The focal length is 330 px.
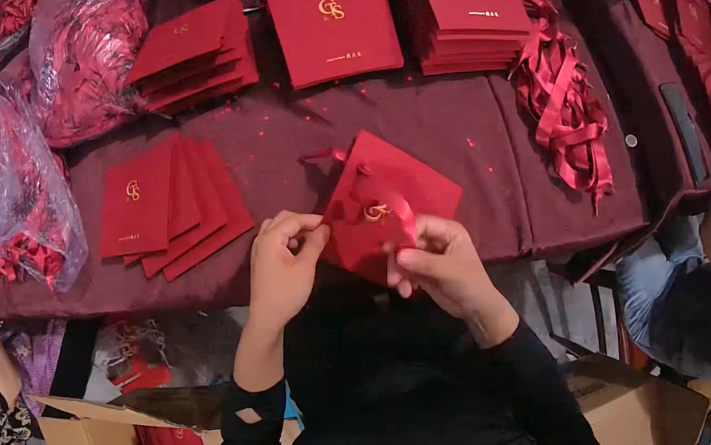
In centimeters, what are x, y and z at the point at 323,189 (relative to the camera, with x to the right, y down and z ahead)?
(-3.7, -3.8, 38.1)

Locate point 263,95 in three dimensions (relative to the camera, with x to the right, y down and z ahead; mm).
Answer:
(-115, -169, 395)

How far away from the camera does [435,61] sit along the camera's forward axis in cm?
37.7

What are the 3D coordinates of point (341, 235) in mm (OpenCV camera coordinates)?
(-14, 14, 332)

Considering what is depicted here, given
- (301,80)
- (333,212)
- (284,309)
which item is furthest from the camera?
(301,80)

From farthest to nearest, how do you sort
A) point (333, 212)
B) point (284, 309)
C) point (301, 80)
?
point (301, 80) → point (333, 212) → point (284, 309)

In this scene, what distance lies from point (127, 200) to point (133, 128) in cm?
12.8

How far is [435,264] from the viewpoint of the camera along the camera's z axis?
0.260 meters

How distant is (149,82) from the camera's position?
0.347 metres

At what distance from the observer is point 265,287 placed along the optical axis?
0.904 feet

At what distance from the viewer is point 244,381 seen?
294mm

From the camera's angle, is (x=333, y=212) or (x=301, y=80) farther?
(x=301, y=80)

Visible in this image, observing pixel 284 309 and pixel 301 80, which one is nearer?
pixel 284 309

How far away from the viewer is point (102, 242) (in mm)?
367

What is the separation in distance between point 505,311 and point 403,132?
0.761 ft

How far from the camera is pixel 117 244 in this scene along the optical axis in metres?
0.361

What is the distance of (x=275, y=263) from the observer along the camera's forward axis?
0.280 metres

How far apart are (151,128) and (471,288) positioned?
1.517ft

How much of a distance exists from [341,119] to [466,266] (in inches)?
8.99

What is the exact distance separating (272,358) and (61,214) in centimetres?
34.0

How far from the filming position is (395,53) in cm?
37.2

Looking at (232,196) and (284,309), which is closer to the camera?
(284,309)

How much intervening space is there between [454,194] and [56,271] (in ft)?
1.923
